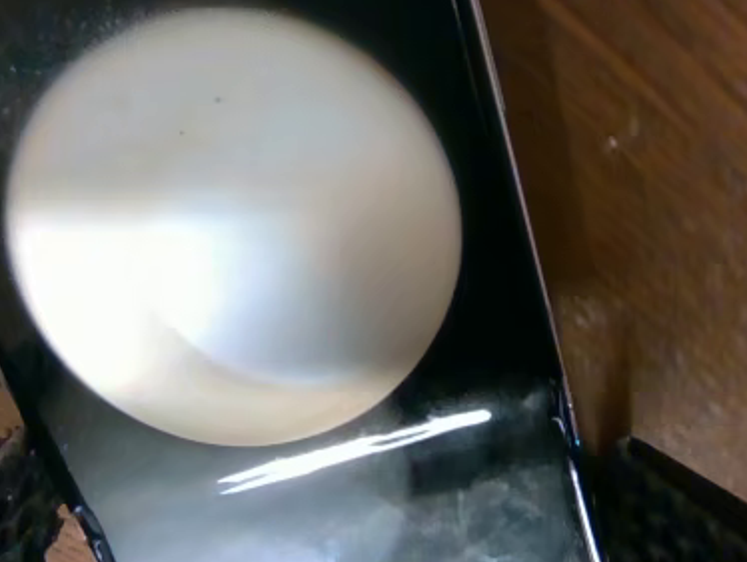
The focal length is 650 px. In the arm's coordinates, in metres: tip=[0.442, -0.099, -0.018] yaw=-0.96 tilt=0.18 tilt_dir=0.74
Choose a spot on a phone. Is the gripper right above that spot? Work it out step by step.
Phone: at (422, 503)
Where the gripper would land: (333, 471)
Error right in the picture ≈ 0.013 m
Error up in the picture ≈ -0.002 m
Picture right, in the arm's axes = (cos(yaw), sin(yaw)) = (cos(-0.96), sin(-0.96)) = (0.574, -0.819)
Picture up, in the arm's axes = (-sin(yaw), cos(yaw)) = (0.819, 0.574)
Move = error right × picture right + error up × picture up = 0.013 × (0.574, -0.819) + (-0.002) × (0.819, 0.574) = (0.006, -0.012) m
Target = tip + move = (0.442, -0.099) + (0.006, -0.012) = (0.448, -0.111) m
Distance to move = √(0.006² + (-0.012)²) = 0.013 m
Lined up (within 0.02 m)? 0.013 < 0.02, so yes
